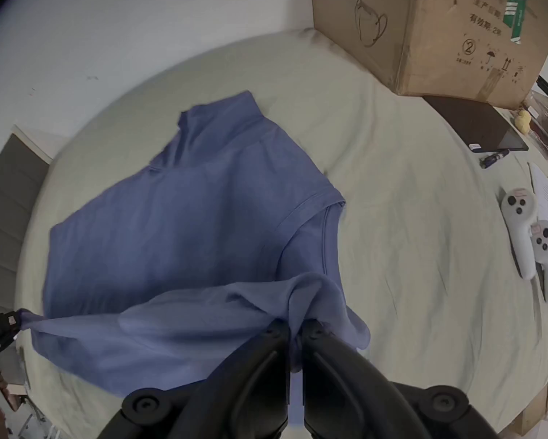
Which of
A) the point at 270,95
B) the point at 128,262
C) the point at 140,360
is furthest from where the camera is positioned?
the point at 270,95

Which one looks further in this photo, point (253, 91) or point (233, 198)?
point (253, 91)

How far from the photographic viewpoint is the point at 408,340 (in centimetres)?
14.7

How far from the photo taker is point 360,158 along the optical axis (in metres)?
0.246

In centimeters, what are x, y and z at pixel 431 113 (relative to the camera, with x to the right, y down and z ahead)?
(28.0, -20.2, 27.2)

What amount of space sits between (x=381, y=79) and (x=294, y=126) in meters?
0.251

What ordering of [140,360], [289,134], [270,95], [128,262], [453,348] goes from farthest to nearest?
1. [270,95]
2. [289,134]
3. [128,262]
4. [140,360]
5. [453,348]

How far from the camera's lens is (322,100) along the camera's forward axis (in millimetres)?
315

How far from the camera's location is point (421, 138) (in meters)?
0.247

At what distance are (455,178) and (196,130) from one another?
0.403 metres

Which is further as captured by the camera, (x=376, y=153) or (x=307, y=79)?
(x=307, y=79)

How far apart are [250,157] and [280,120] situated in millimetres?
92

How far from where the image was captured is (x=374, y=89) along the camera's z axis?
1.044 ft

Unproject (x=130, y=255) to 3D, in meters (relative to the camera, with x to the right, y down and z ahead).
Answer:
(-0.196, 0.045, 0.237)

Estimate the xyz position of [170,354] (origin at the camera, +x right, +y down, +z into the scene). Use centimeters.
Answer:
(-11.5, 14.0, 17.2)

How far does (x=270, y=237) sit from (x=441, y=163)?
261 mm

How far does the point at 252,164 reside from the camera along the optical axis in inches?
10.27

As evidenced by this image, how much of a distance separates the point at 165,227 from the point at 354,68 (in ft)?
1.607

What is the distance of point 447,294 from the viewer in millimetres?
155

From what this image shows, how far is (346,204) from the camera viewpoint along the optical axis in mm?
220

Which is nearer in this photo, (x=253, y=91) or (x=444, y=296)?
(x=444, y=296)

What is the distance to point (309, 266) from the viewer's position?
191mm

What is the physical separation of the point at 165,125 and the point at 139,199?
0.650ft
